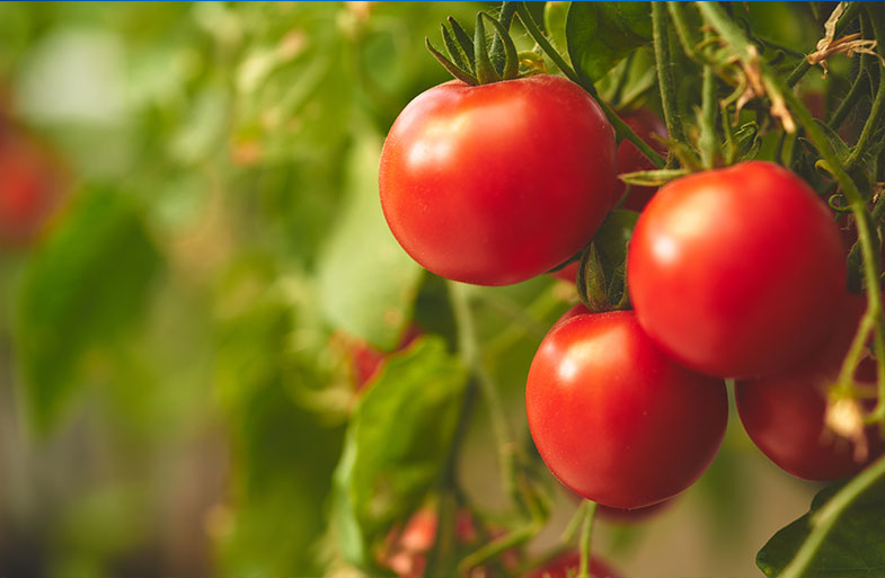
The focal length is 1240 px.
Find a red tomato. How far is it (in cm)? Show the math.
Pixel: (498, 178)
Edge pixels: (383, 210), (613, 147)
Apparent size = √((613 − 383)² + (210 − 147)²) = 238 px
True size ≈ 6.3 cm
Distance from the camera = focal length × true size ÷ apparent size = 1240 × 6.3 ÷ 238 = 32.8 cm
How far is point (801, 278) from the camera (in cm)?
29.3
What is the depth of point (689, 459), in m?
0.334
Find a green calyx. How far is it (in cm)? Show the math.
Pixel: (476, 53)
Edge pixels: (425, 38), (519, 64)
Apparent size = √((519 − 425)² + (64 − 38)²) = 98 px
True size ≈ 2.7 cm
Distance from the camera = focal length × true size ÷ apparent size = 1240 × 2.7 ÷ 98 = 34.2 cm
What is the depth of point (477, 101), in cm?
33.1
